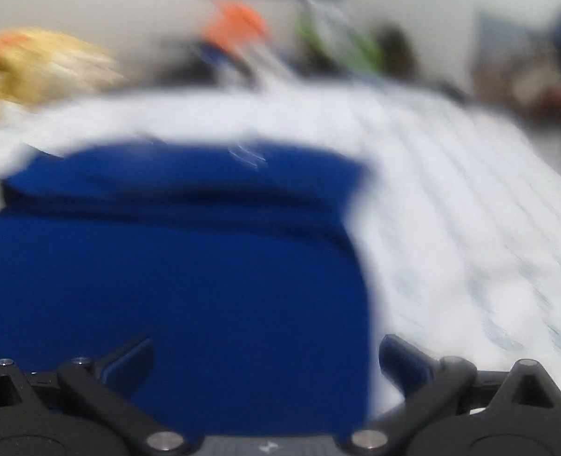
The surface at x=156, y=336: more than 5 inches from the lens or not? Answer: yep
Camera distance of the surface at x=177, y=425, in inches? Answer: 5.4 inches
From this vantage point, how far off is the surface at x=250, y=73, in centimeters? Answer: 80.8 centimeters
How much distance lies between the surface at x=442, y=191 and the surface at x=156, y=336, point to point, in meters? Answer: 0.301 meters
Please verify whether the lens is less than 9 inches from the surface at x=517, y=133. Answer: nope
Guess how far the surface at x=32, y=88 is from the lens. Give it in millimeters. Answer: 702 millimeters
